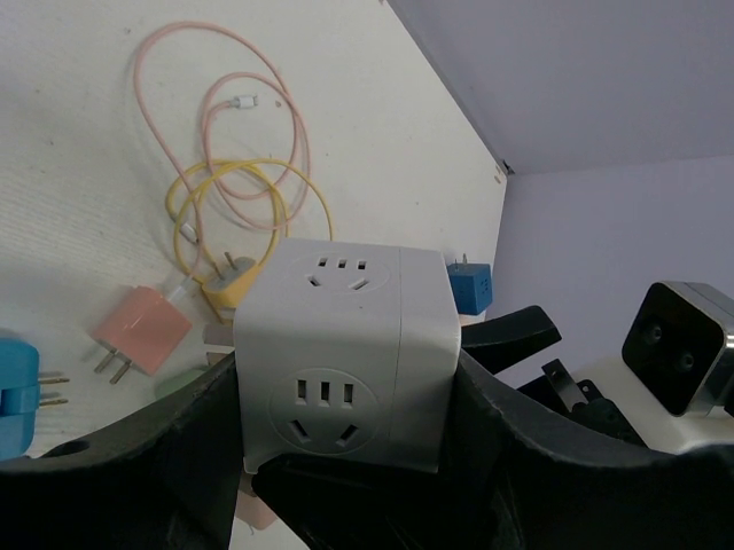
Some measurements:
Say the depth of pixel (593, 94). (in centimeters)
64.5

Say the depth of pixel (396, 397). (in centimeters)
11.7

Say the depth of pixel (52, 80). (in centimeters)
25.2

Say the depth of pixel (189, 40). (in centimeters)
31.8

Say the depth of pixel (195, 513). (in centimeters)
9.4

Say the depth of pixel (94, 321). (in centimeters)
27.6

